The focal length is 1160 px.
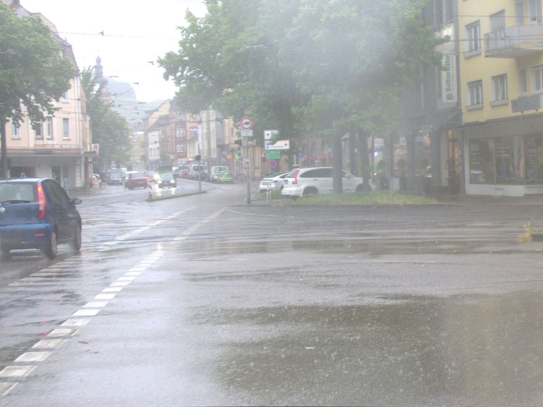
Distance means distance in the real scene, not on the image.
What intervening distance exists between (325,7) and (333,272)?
31.5 meters

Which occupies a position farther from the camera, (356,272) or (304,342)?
(356,272)

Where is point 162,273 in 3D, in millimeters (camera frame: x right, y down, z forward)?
(-1638, 1042, 17466)

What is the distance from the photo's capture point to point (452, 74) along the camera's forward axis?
57.2 metres

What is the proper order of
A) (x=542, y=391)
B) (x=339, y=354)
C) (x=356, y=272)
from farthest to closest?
(x=356, y=272) → (x=339, y=354) → (x=542, y=391)

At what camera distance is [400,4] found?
5216cm

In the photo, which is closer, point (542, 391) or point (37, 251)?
point (542, 391)

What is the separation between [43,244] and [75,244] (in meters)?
2.23

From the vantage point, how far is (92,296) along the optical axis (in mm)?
14763

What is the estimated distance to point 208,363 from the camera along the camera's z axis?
380 inches

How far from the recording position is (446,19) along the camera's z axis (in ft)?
200

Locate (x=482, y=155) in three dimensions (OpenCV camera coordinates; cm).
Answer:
(1017, -227, 5592)

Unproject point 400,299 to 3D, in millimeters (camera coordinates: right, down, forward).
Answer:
(1527, 1131, 13699)

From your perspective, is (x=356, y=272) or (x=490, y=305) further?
(x=356, y=272)

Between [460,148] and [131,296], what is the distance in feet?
161

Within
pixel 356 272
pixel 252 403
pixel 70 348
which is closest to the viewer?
pixel 252 403

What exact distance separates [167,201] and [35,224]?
45112 mm

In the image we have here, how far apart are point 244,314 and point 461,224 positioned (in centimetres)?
1972

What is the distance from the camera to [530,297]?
13.6 meters

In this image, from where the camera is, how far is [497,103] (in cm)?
5298

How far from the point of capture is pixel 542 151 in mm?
48575

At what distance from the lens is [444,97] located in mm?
61644

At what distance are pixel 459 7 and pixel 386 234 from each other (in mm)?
34256
